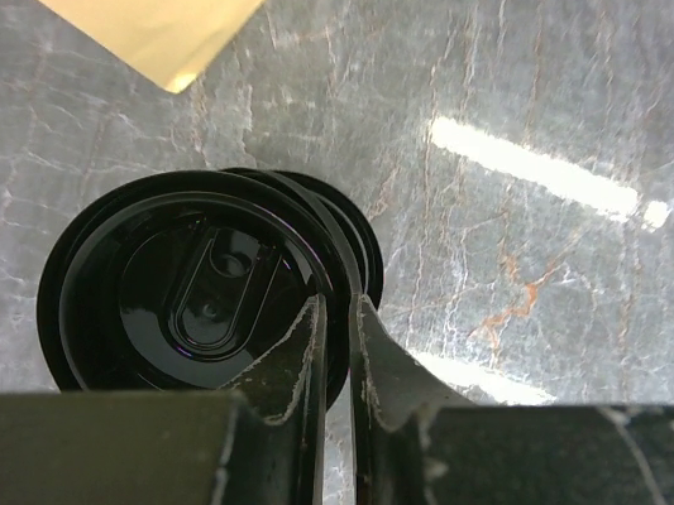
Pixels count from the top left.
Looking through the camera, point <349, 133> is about 8.9 inches away.
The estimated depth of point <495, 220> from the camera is 9.2 inches.
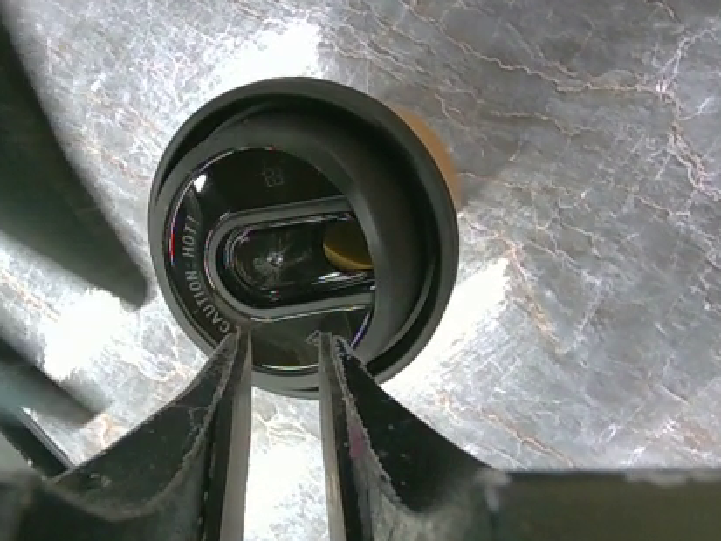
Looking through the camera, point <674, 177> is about 9.4 inches away.
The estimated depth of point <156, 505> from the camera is 2.4 inches.
